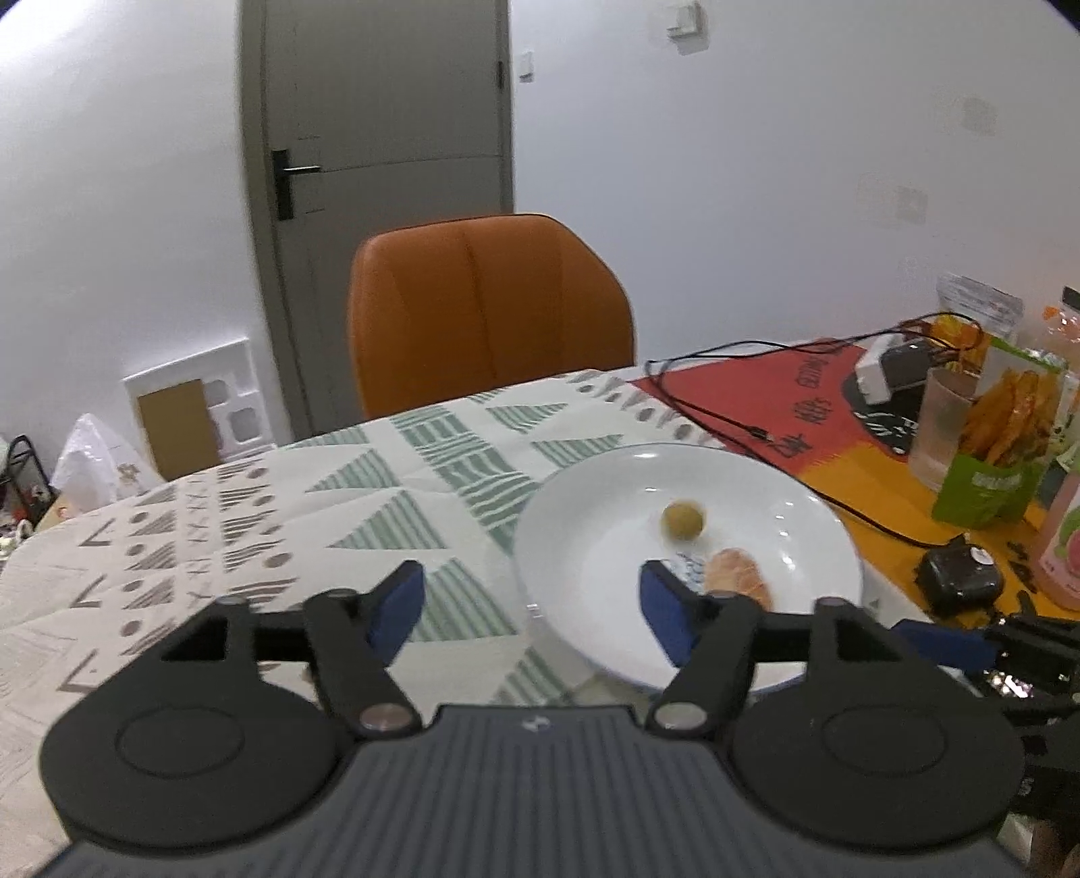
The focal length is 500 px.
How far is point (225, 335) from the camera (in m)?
1.355
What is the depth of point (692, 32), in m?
0.744
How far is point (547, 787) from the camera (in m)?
0.047
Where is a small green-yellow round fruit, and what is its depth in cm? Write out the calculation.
Position in the image: (684, 519)
Edges: (661, 521), (705, 521)
Span in pixels = 705 - 661 = 44 px
True span ≈ 2.9 cm
Distance = focal length × true span / span in pixels = 500 × 2.9 / 44 = 33.0 cm
